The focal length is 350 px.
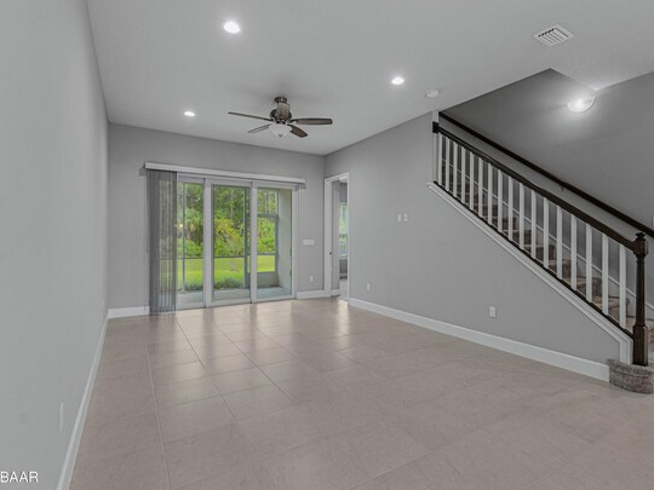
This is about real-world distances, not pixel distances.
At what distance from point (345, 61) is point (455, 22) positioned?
1125 mm

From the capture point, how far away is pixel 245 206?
22.2 ft

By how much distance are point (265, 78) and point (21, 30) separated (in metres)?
3.06

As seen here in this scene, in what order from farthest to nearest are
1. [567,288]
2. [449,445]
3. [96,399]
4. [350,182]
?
[350,182], [567,288], [96,399], [449,445]

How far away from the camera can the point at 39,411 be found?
1331 millimetres

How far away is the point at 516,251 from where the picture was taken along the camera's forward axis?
3.92 meters

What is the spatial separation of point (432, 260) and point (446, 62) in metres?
2.56

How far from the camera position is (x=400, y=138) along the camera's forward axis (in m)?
5.59

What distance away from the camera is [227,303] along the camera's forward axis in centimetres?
654

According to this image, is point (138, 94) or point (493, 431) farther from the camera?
point (138, 94)

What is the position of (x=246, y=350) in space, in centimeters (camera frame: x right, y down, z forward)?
(-92, 120, 397)

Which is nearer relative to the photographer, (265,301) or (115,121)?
(115,121)

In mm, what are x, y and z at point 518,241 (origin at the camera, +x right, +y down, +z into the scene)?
(2390, -47, 4292)

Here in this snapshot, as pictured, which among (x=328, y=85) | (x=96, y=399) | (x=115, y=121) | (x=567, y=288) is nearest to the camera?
(x=96, y=399)

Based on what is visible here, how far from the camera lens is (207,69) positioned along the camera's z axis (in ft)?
12.3

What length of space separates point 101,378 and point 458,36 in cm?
454

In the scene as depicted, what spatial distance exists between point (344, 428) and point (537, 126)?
4.75m

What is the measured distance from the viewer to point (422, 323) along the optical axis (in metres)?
5.09

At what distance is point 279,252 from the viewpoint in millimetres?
7251

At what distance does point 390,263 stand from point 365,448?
12.6 ft

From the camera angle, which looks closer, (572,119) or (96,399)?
(96,399)

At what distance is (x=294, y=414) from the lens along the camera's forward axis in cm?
252

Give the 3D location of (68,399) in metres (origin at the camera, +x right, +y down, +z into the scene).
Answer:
(-1.44, 0.86, 1.94)
